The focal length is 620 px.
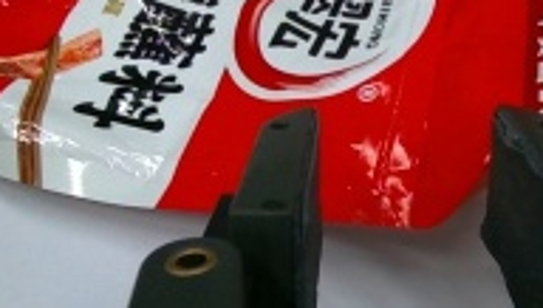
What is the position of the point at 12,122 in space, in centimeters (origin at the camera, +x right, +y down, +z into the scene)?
(-7.0, -0.9, 17.9)

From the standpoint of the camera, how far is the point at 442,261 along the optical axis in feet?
0.500

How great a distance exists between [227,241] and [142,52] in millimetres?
134

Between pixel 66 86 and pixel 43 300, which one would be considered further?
pixel 66 86

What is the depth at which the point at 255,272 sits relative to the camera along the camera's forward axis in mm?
75

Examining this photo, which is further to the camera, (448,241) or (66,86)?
(66,86)

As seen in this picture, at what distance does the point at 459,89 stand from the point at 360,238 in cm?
4.6

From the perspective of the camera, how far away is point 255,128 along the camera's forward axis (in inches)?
6.39

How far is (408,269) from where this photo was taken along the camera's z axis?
152mm

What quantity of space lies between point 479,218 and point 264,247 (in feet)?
0.325

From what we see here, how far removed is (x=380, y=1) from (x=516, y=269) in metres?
0.118

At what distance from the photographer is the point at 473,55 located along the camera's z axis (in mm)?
151

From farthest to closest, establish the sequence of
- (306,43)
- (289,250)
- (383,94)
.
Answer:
(306,43) → (383,94) → (289,250)

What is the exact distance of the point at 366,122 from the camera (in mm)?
150

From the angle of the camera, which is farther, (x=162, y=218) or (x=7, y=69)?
(x=7, y=69)

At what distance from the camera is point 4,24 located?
20.5 cm

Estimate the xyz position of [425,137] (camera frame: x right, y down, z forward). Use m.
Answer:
(0.036, -0.004, 0.140)

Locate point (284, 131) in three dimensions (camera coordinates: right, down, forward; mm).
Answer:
(2, -4, 96)

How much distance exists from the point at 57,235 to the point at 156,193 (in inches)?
1.26

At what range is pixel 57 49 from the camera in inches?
7.83

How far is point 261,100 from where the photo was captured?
0.554 feet

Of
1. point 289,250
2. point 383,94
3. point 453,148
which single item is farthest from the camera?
point 383,94
